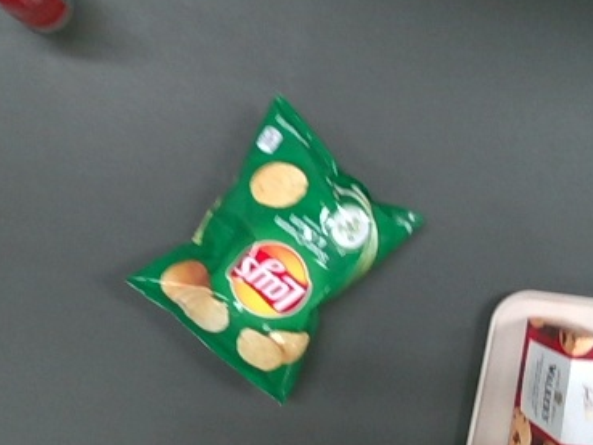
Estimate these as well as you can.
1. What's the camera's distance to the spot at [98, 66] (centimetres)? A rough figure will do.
55 centimetres
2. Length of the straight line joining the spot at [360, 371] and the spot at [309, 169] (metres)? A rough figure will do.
0.21 metres
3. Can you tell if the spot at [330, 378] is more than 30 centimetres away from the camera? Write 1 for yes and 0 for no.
1
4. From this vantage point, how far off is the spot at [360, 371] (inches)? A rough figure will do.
23 inches
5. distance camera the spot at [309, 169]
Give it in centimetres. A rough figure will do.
51 centimetres
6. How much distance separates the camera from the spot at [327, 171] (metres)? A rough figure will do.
0.52 metres
